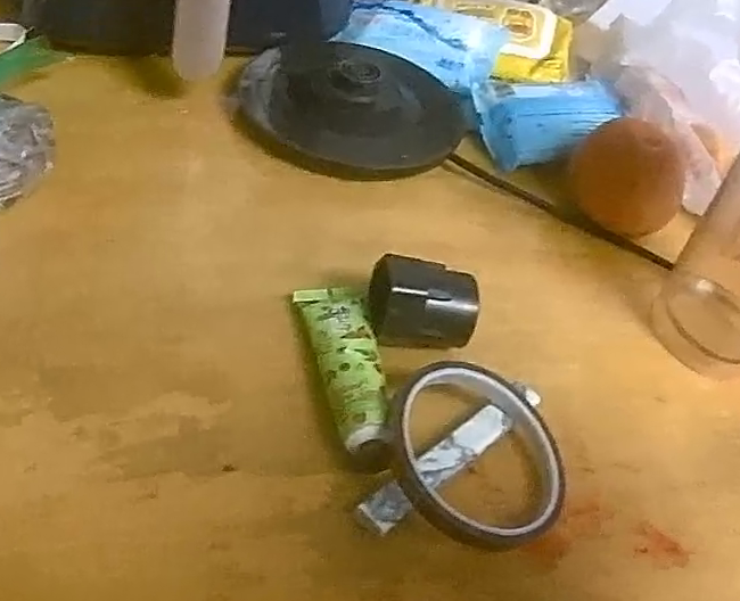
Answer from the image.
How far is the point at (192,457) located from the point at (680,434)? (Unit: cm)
25.6 cm
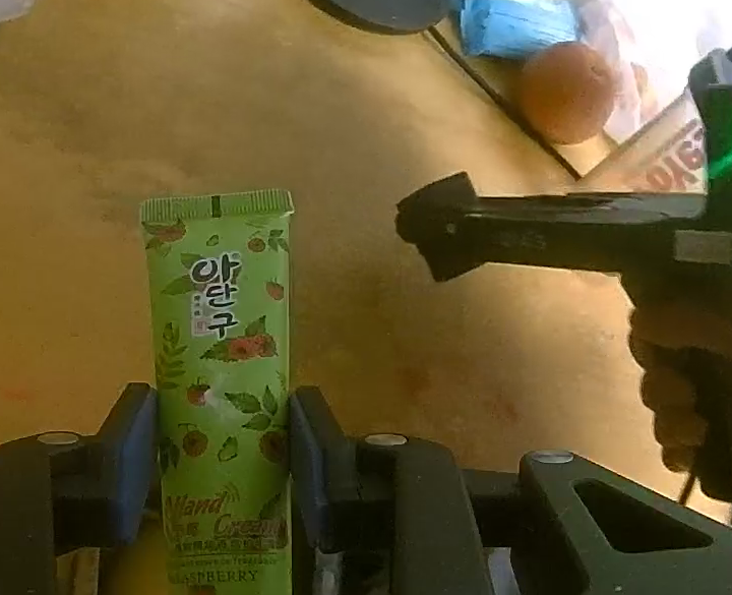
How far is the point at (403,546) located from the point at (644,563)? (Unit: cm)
2.6 cm
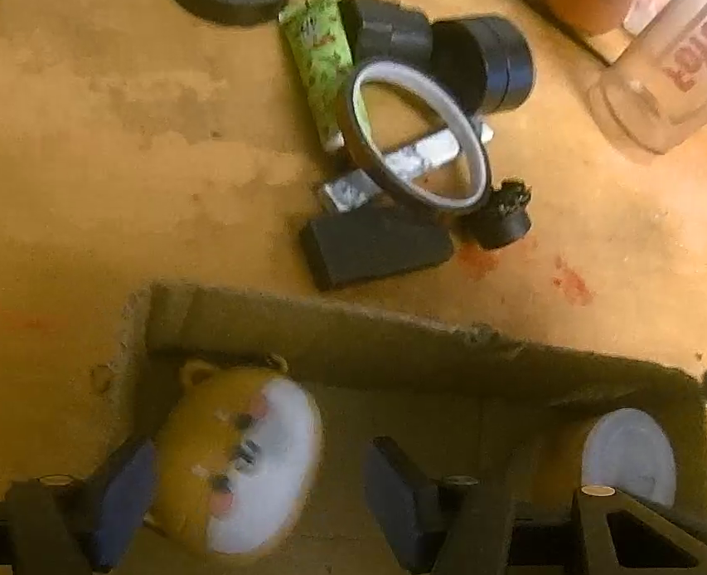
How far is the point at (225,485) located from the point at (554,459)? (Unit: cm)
13.3 cm
